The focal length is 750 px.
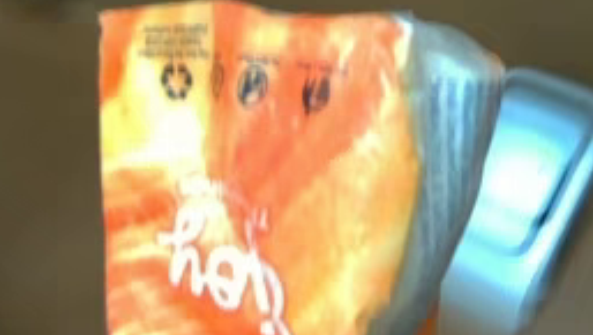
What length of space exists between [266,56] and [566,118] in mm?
426

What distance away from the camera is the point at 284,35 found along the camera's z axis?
0.087 metres

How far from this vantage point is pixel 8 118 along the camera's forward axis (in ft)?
2.488

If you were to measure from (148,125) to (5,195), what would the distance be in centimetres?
65.0

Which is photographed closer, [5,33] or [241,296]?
[241,296]

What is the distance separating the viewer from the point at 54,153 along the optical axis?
71.1cm

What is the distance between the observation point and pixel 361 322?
0.258ft

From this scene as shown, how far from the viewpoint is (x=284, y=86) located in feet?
0.283

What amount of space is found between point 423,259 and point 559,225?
40.1cm

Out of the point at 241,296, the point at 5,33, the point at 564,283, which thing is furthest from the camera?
the point at 5,33

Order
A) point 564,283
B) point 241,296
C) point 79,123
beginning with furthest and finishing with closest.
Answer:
point 79,123 > point 564,283 > point 241,296

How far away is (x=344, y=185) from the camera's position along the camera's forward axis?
3.14 inches

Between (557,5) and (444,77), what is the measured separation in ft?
1.312

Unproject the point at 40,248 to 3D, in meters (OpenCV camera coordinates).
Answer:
(-0.215, 0.068, 0.650)

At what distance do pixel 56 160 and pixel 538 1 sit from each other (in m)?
0.459

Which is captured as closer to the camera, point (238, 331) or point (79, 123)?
point (238, 331)

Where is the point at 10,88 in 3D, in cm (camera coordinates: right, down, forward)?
(-29.2, -8.1, 78.6)

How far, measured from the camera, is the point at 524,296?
456 millimetres

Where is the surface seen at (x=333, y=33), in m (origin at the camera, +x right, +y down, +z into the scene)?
(0.004, -0.015, 0.084)

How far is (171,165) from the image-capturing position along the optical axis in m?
0.095

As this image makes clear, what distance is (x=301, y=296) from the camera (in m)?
0.082

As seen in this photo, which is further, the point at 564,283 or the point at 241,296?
the point at 564,283
